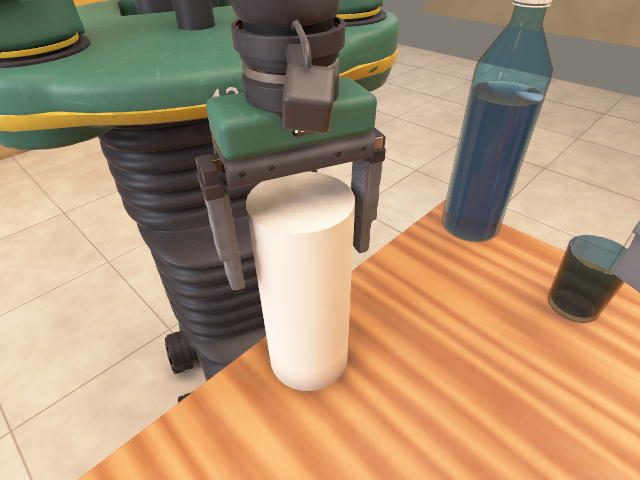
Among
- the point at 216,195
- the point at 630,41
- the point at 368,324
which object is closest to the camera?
the point at 216,195

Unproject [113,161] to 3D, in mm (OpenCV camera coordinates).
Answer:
(-287, -109, 568)

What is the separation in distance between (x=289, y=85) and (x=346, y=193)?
16.1cm

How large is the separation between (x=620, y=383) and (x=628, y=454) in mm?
81

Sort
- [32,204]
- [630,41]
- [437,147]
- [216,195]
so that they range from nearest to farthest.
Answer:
[216,195], [32,204], [437,147], [630,41]

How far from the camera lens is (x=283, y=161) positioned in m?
0.28

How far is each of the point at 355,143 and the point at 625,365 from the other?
0.42 meters

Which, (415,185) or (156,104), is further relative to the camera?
(415,185)

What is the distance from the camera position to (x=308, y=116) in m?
0.20

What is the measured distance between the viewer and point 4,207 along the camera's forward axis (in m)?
2.02

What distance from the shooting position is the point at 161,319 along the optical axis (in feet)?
4.81

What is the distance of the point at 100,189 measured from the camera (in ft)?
7.01

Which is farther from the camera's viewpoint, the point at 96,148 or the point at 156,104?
the point at 96,148

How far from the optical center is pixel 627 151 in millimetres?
2375

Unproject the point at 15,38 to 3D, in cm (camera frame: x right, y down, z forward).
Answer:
(-32.8, -21.7, 44.1)

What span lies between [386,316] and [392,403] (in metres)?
0.12

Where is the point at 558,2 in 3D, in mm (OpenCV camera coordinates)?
(2482, -2472, 4257)

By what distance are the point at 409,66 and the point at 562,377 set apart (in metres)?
3.63

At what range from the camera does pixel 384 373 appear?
46.0cm

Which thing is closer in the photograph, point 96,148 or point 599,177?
point 599,177

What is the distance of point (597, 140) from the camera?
248.7 cm

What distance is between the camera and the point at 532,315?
52.0 centimetres

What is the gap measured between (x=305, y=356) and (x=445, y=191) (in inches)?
72.20
